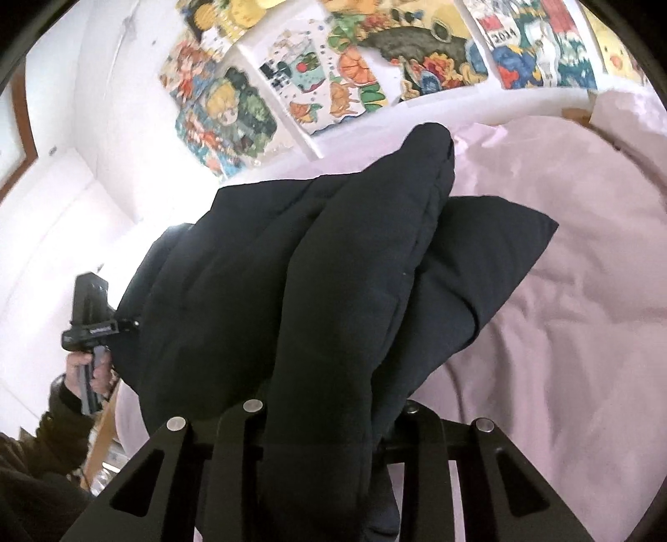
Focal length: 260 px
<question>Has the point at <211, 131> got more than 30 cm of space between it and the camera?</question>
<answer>yep</answer>
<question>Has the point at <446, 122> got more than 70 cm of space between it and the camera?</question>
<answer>nope</answer>
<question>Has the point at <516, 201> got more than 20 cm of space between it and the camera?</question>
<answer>yep</answer>
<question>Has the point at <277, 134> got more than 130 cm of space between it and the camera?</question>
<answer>nope</answer>
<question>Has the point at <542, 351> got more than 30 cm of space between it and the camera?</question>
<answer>nope</answer>
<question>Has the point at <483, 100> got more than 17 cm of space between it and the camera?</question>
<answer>yep</answer>
